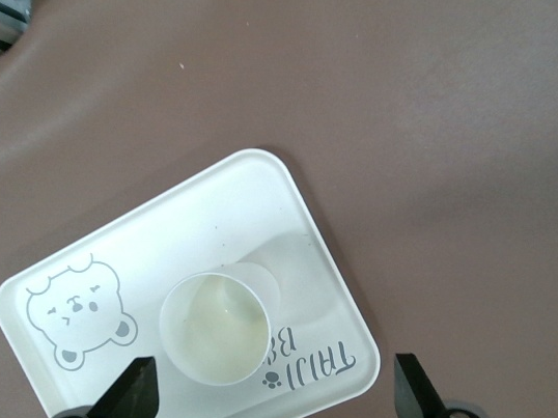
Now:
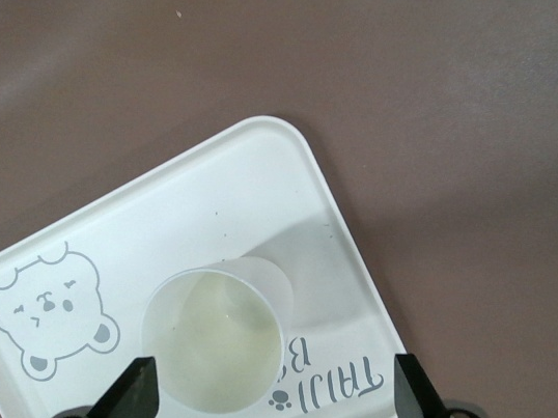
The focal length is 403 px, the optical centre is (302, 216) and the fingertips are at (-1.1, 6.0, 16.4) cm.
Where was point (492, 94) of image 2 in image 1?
[434, 128]
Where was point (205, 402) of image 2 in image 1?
[212, 376]
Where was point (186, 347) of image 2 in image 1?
[194, 336]
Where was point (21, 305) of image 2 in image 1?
[53, 307]
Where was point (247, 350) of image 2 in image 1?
[243, 337]
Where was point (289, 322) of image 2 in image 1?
[277, 314]
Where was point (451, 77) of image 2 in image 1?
[401, 114]
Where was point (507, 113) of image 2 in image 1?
[446, 143]
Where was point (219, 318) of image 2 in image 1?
[220, 312]
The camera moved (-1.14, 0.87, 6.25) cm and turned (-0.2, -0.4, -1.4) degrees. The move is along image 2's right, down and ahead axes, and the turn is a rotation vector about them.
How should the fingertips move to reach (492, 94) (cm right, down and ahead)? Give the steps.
Match in image 1: (434, 128)
Lens distortion: small
With the camera's turn undone = (434, 128) rotated by (0.2, 0.4, 1.4) degrees = (439, 130)
Disparity in x = 439 − 492 = -53 px
Pixels from centre = 439 − 302 = 137 px
Depth = (focal length × move right − pixels from centre × move ahead) / disparity = (403 × (-1.14) − 137 × 6.25) / (-53) = (-459.42 − 856.25) / (-53) = -1315.67 / (-53) = 24.8 cm
Right of the camera = (x − centre x) × depth / focal length = (492 − 302) × 24.8 / 403 = 11.7 cm
Down from the camera = (y − centre y) × depth / focal length = (94 − 216) × 24.8 / 403 = -7.5 cm
Offset = (right, down, depth) − fingertips = (11.7, -7.5, 24.8) − (-1.1, 6.0, 16.4) = (12.8, -13.5, 8.4) cm
Would the fingertips close on that exact spot? no
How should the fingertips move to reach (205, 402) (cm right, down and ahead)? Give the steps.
Match in image 1: (212, 376)
Lens distortion: small
With the camera's turn undone = (212, 376) rotated by (0.2, 0.4, 1.4) degrees = (211, 372)
Disparity in y = 372 − 402 = -30 px
Pixels from centre = 372 − 216 = 156 px
Depth = (focal length × move down − pixels from centre × move ahead) / disparity = (403 × 0.87 − 156 × 6.25) / (-30) = (350.61 − 975) / (-30) = -624.39 / (-30) = 20.8 cm
Right of the camera = (x − centre x) × depth / focal length = (205 − 302) × 20.8 / 403 = -5.0 cm
Down from the camera = (y − centre y) × depth / focal length = (402 − 216) × 20.8 / 403 = 9.6 cm
Offset = (right, down, depth) − fingertips = (-5.0, 9.6, 20.8) − (-1.1, 6.0, 16.4) = (-3.9, 3.6, 4.4) cm
Would the fingertips close on that exact spot? no
